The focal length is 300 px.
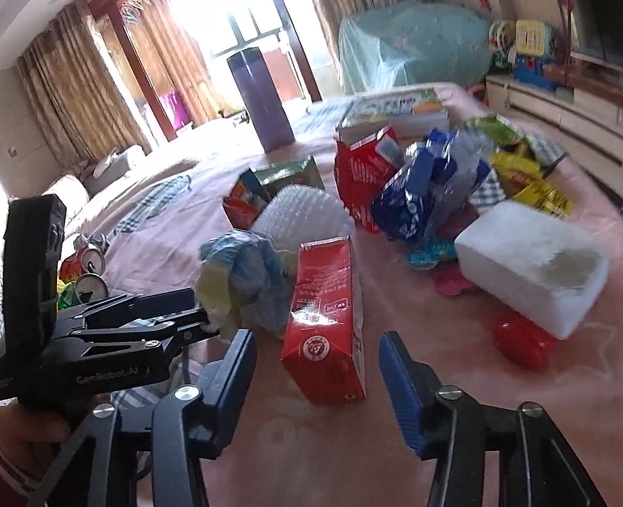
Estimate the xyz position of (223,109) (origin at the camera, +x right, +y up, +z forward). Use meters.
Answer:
(-1.144, 1.875, 3.416)

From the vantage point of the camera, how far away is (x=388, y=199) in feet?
0.62

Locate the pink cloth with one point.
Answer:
(477, 491)

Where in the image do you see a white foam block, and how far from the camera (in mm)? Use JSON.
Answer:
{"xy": [534, 267], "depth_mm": 100}

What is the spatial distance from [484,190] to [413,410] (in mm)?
227

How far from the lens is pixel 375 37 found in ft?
4.67

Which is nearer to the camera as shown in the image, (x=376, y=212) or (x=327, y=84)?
(x=376, y=212)

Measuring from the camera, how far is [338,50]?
6.178ft

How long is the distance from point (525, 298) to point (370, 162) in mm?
151

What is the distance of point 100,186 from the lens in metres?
1.95

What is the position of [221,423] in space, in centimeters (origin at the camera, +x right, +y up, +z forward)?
(-2.5, -4.7, 7.0)

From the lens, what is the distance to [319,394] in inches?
5.24

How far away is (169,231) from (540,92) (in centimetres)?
145.8

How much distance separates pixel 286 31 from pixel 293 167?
7.929 feet

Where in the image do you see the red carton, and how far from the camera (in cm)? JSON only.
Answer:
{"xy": [326, 315], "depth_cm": 13.2}

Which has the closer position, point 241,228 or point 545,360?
point 545,360

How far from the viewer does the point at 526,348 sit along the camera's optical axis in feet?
0.35

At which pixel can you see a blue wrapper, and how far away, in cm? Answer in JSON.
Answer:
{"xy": [407, 204], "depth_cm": 18.0}

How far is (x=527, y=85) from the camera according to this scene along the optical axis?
940 mm

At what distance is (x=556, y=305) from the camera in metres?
0.09

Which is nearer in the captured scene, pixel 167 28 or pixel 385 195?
pixel 385 195
